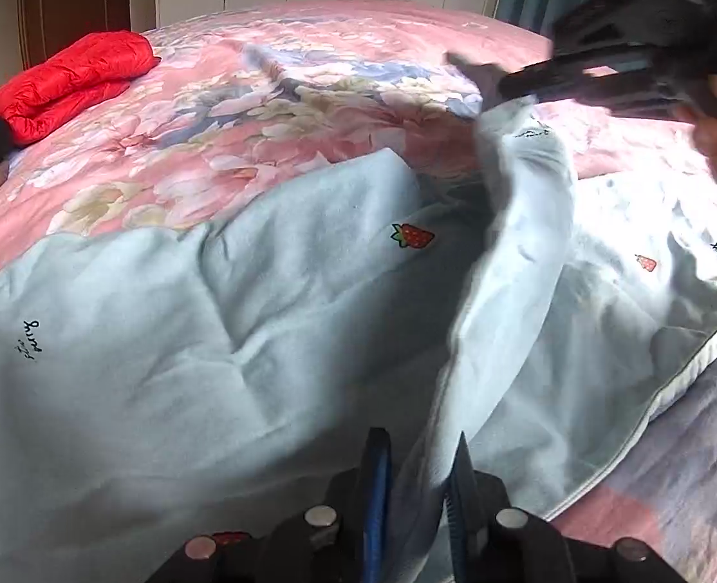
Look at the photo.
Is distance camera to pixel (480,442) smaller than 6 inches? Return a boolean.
True
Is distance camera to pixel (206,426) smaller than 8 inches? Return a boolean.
True
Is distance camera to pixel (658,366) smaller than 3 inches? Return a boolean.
False
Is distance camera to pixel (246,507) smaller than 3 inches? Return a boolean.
False
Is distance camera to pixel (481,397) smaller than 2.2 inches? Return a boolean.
False
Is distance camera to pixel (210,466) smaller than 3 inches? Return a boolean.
False
